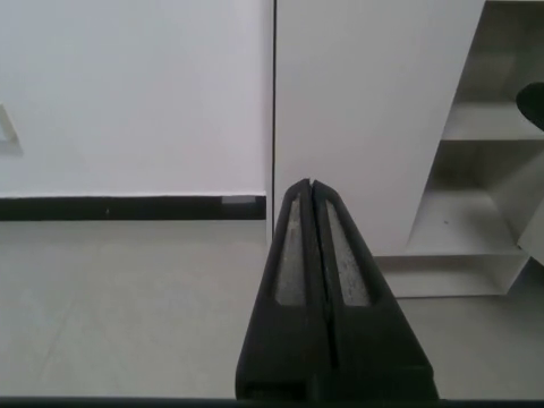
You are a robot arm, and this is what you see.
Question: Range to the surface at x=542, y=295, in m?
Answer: 0.735 m

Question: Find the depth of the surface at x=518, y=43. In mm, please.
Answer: 634 mm

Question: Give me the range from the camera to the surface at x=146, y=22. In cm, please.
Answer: 62.1 cm

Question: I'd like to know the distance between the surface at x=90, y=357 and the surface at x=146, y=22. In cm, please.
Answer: 57.1 cm

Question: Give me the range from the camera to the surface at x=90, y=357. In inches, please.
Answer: 24.4 in

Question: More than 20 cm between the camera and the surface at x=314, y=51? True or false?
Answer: true

